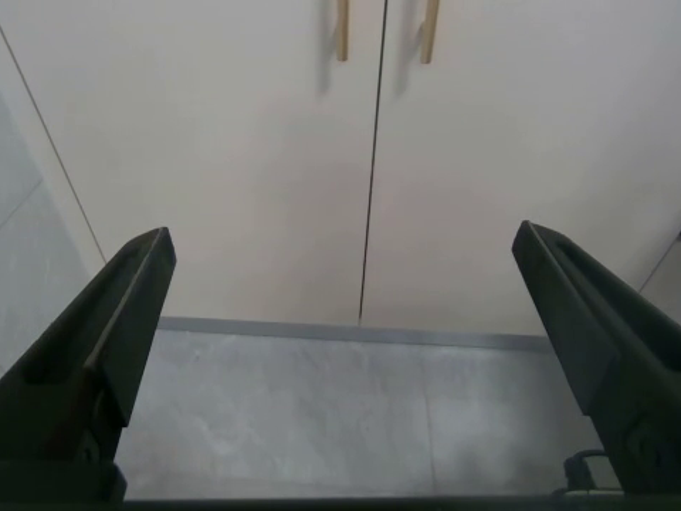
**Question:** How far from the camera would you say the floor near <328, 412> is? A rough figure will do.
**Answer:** 76 cm

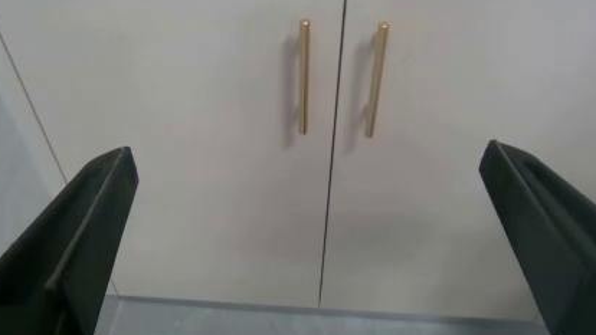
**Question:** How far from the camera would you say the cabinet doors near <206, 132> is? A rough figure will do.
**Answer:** 60 cm

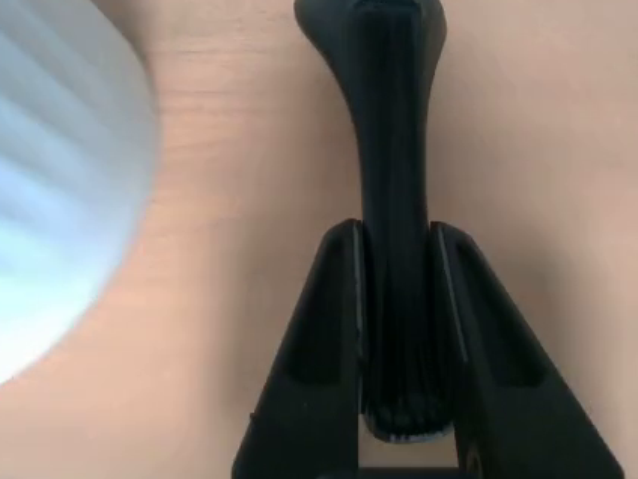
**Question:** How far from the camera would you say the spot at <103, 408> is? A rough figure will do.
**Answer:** 16 cm

